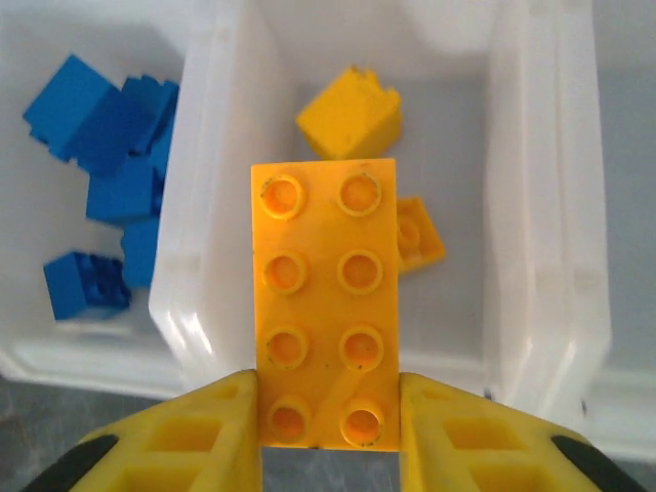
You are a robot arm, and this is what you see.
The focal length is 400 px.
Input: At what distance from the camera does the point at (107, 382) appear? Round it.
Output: 18cm
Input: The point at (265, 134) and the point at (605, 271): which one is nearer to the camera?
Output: the point at (605, 271)
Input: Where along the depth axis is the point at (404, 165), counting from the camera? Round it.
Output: 21cm
